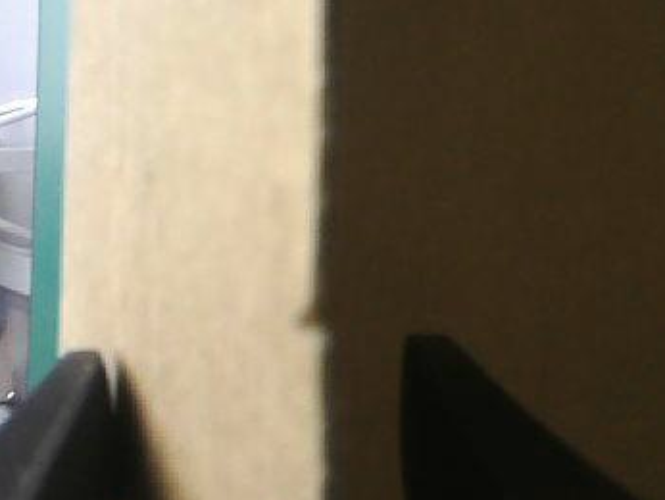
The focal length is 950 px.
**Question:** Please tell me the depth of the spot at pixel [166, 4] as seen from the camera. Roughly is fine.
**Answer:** 10 cm

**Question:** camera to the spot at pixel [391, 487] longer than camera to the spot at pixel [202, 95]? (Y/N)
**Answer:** Y

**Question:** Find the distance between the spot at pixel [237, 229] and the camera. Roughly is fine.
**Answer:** 10 cm

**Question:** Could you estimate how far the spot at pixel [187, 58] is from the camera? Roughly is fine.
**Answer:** 10 cm

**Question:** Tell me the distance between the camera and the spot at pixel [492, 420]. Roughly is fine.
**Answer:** 10 cm

